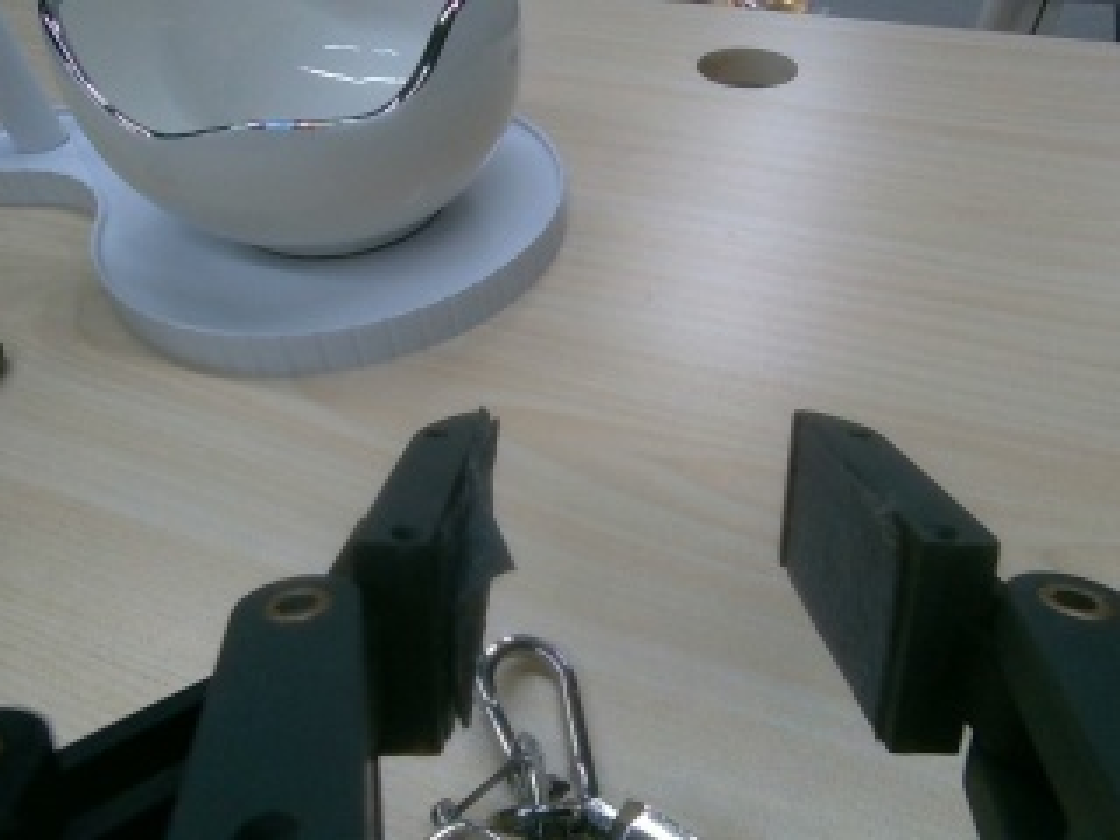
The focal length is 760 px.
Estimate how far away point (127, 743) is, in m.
0.061
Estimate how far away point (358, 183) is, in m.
0.206
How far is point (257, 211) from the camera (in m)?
0.208
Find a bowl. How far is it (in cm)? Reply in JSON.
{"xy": [211, 103], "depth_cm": 25.3}
